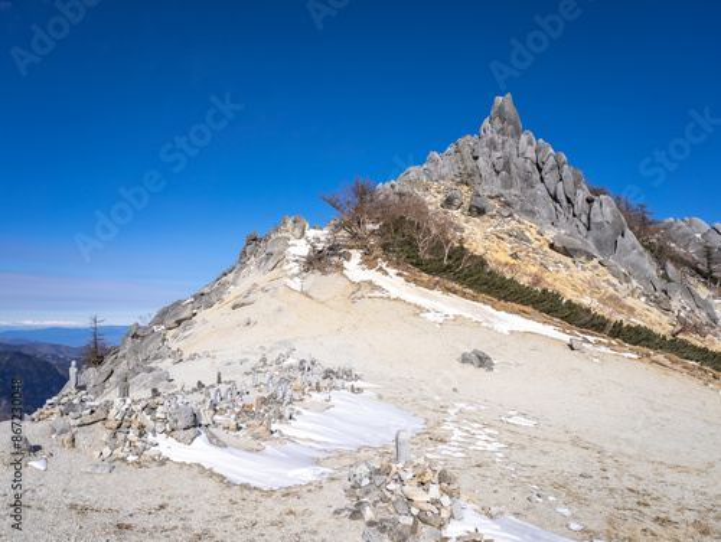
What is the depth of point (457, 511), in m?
5.520
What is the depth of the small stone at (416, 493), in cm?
564.8
